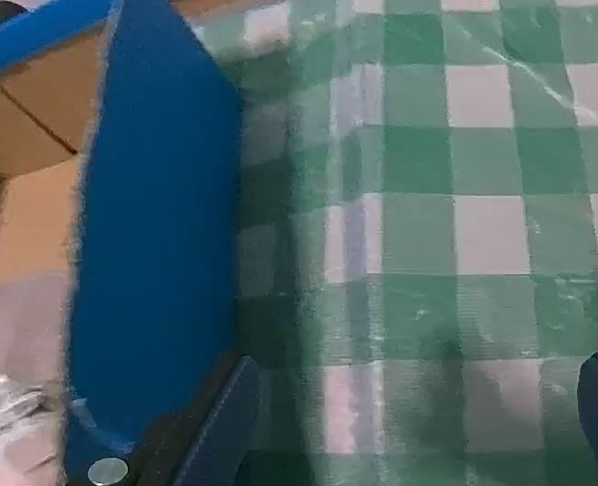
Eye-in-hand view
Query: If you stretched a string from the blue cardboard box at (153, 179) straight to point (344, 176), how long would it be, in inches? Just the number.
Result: 3.4
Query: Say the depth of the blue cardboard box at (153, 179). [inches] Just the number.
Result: 8.2
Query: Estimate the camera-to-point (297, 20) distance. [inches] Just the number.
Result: 11.9
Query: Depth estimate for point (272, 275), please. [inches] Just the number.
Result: 10.2
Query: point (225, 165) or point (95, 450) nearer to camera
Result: point (95, 450)
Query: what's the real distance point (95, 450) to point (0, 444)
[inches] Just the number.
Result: 2.3
